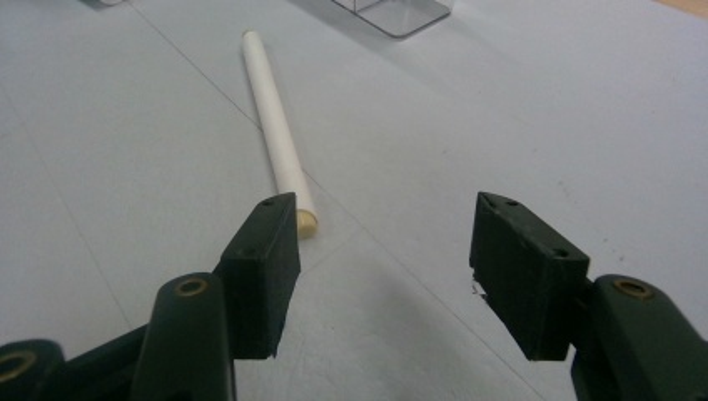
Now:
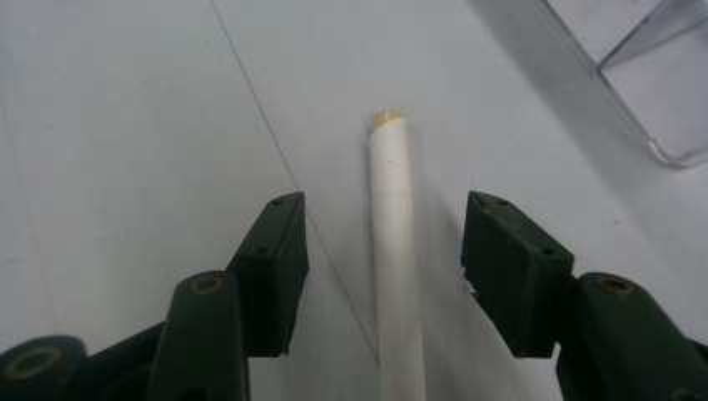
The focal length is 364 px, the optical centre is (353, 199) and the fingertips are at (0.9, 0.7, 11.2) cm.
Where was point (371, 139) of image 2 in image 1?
[242, 44]
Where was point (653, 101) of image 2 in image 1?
[385, 20]
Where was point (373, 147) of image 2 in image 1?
[244, 47]
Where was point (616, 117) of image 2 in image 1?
[370, 29]
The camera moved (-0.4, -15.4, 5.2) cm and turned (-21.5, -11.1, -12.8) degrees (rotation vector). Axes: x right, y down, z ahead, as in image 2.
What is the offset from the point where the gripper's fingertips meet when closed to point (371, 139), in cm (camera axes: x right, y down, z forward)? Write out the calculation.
In image 1: (242, 44)
Lens distortion: small
Without the rotation = (242, 44) rotated by (21.5, 11.1, 12.8) degrees = (359, -169)
Parallax in y = -169 − 139 = -308 px
Pixels from centre = -169 − 199 = -368 px
Depth = (focal length × move down − pixels from centre × move ahead) ÷ parallax = (364 × (-15.4) − (-368) × 5.2) ÷ (-308) = (-5605.6 − (-1913.6)) ÷ (-308) = -3692 ÷ (-308) = 12.0 cm
Right of the camera = (x − centre x) × depth ÷ focal length = (371 − 353) × 12.0 ÷ 364 = 0.6 cm
Down from the camera = (y − centre y) × depth ÷ focal length = (139 − 199) × 12.0 ÷ 364 = -2.0 cm
Offset = (right, down, depth) − fingertips = (0.6, -2.0, 12.0) − (0.9, 0.7, 11.2) = (-0.3, -2.7, 0.8) cm
Between the fingers? no
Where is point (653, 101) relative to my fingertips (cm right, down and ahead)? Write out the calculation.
In image 1: (385, 20)
Lens distortion: small
Without the rotation = (385, 20) rotated by (21.5, 11.1, 12.8) degrees = (558, -192)
Parallax in y = -192 − 101 = -293 px
Pixels from centre = -192 − 199 = -391 px
Depth = (focal length × move down − pixels from centre × move ahead) ÷ parallax = (364 × (-15.4) − (-391) × 5.2) ÷ (-293) = (-5605.6 − (-2033.2)) ÷ (-293) = -3572.4 ÷ (-293) = 12.2 cm
Right of the camera = (x − centre x) × depth ÷ focal length = (653 − 353) × 12.2 ÷ 364 = 10.1 cm
Down from the camera = (y − centre y) × depth ÷ focal length = (101 − 199) × 12.2 ÷ 364 = -3.3 cm
Offset = (right, down, depth) − fingertips = (10.1, -3.3, 12.2) − (0.9, 0.7, 11.2) = (9.2, -4.0, 1.0) cm
Between the fingers? no
